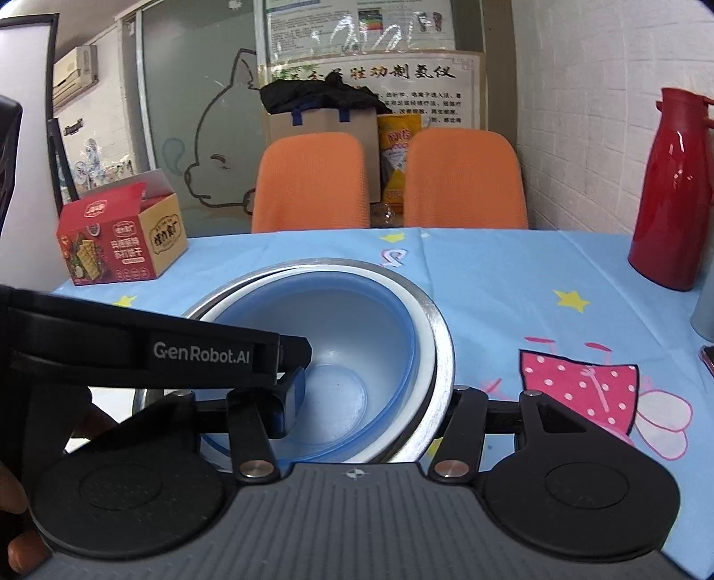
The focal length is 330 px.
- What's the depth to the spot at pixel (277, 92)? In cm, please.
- 107.4 centimeters
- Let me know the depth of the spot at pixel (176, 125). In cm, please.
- 133.2 centimeters
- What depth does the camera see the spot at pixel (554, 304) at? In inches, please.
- 12.8 inches
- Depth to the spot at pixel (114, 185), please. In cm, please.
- 44.9 centimeters
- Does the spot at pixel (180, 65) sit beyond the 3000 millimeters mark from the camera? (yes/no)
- no
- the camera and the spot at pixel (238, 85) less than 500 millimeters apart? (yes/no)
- no
